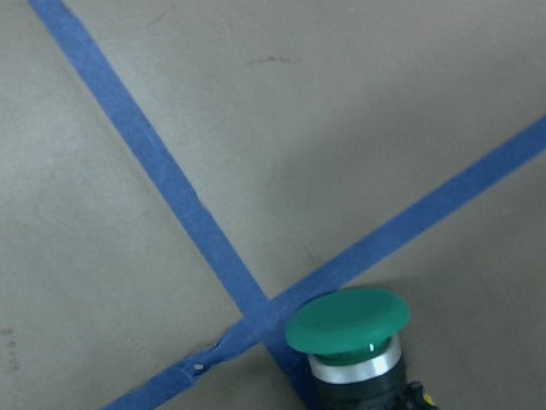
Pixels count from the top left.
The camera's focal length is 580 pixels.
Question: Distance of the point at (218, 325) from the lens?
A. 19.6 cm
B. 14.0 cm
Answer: A. 19.6 cm

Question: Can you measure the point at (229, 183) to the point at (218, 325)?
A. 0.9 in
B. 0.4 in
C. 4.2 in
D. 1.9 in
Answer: D. 1.9 in

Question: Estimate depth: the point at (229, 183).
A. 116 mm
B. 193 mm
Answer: B. 193 mm

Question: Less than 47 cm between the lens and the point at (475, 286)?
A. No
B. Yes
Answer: B. Yes

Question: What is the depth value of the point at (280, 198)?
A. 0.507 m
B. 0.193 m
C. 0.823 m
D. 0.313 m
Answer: B. 0.193 m

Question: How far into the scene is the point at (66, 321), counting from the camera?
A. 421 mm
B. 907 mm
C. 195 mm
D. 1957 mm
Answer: C. 195 mm

